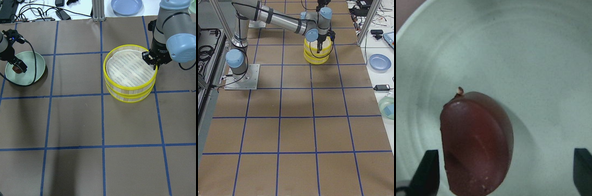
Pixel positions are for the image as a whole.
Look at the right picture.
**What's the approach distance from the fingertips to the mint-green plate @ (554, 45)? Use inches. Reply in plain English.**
Depth-wise, along the approach, the mint-green plate @ (554, 45) lies in front of the fingers by 0.9 in.

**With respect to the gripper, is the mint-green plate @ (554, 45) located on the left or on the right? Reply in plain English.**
Compared with the jaws, the mint-green plate @ (554, 45) is off to the right.

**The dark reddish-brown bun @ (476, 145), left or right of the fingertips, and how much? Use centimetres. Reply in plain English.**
I need to move sideways to line up with the dark reddish-brown bun @ (476, 145), and the move is 1.7 cm to the left.

